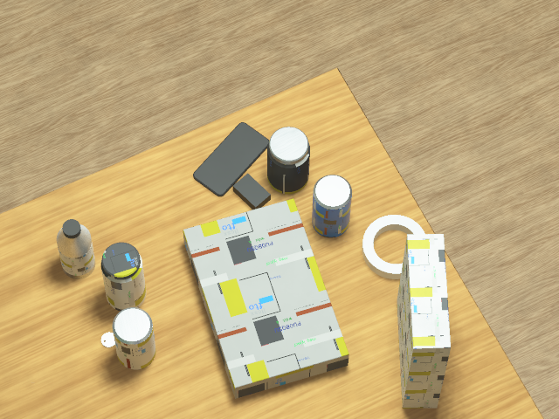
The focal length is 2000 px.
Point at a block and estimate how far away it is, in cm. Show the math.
Pixel: (251, 192)
Edge pixels: (239, 180), (264, 204)
Apparent size = √((264 - 239)² + (204 - 180)²) = 35 px
Physical size ≈ 6.3 cm
Depth = focal length × physical size / apparent size = 2000 × 6.3 / 35 = 360.0 cm
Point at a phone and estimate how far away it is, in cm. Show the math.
Pixel: (231, 159)
Edge pixels: (206, 187), (257, 130)
Apparent size = √((257 - 206)² + (187 - 130)²) = 76 px
Physical size ≈ 14.2 cm
Depth = focal length × physical size / apparent size = 2000 × 14.2 / 76 = 373.7 cm
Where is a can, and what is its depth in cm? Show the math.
Pixel: (331, 206)
Edge pixels: (313, 205), (350, 207)
Apparent size = √((350 - 313)² + (207 - 205)²) = 37 px
Physical size ≈ 6.4 cm
Depth = focal length × physical size / apparent size = 2000 × 6.4 / 37 = 345.9 cm
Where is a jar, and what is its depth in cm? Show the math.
Pixel: (123, 276)
Edge pixels: (103, 279), (143, 272)
Apparent size = √((143 - 103)² + (279 - 272)²) = 41 px
Physical size ≈ 6.6 cm
Depth = focal length × physical size / apparent size = 2000 × 6.6 / 41 = 322.0 cm
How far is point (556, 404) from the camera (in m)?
4.131
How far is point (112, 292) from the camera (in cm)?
335.1
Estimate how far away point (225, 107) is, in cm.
442.6
